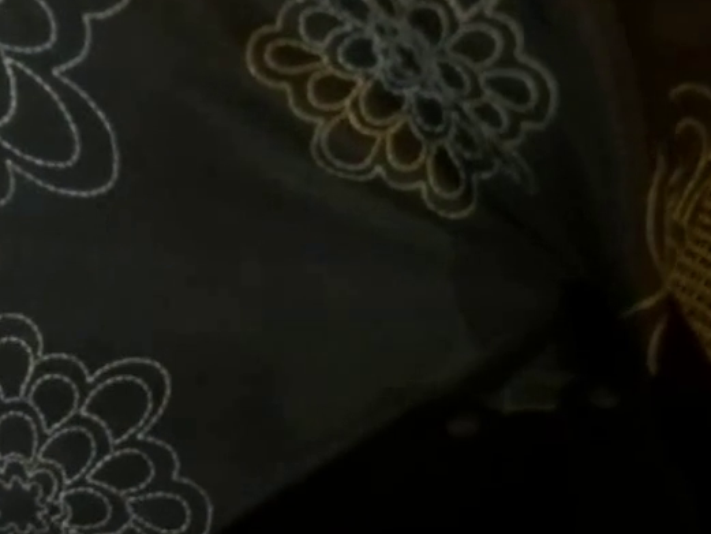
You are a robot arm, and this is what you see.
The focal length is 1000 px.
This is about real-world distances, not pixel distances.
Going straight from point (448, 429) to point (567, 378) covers 2.9 centimeters.
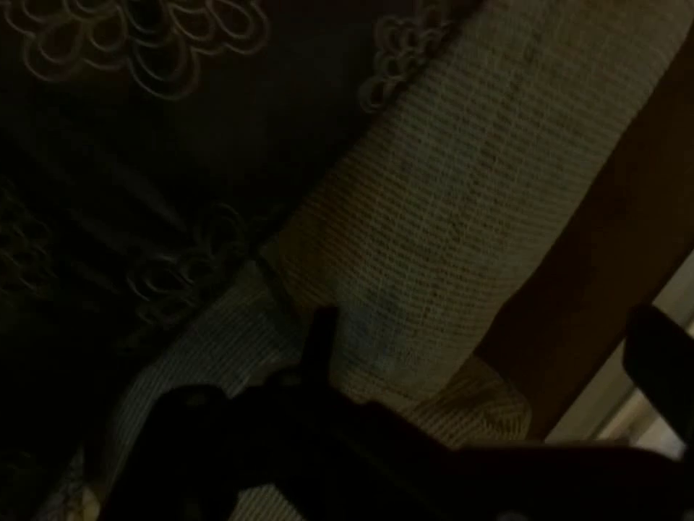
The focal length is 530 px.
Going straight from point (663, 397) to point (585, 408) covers 56.1 centimeters.
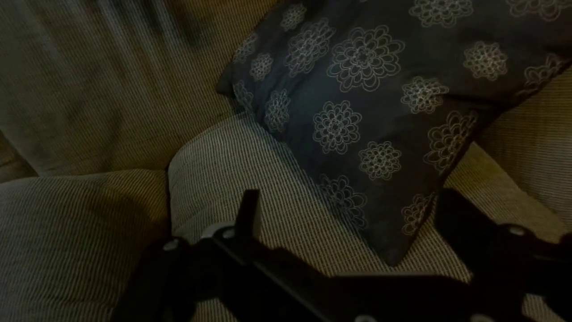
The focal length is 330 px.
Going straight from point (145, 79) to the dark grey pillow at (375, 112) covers 44.2 centimeters.
